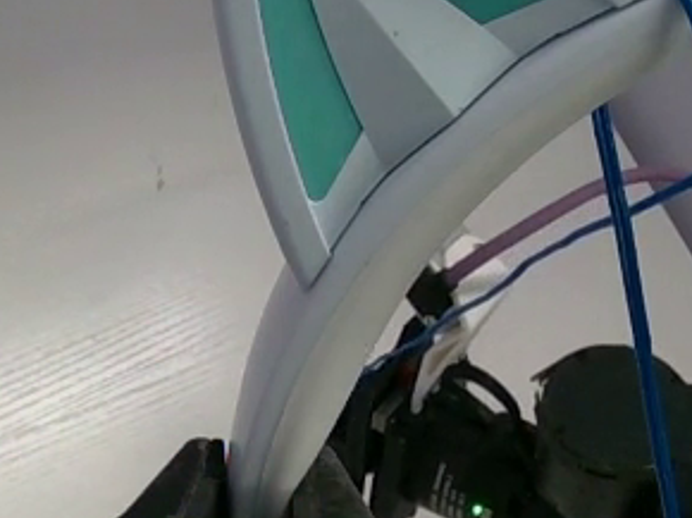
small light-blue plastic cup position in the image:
Not in the image.
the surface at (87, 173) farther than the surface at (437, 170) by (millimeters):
506
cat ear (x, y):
(361, 37)
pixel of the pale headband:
(313, 347)
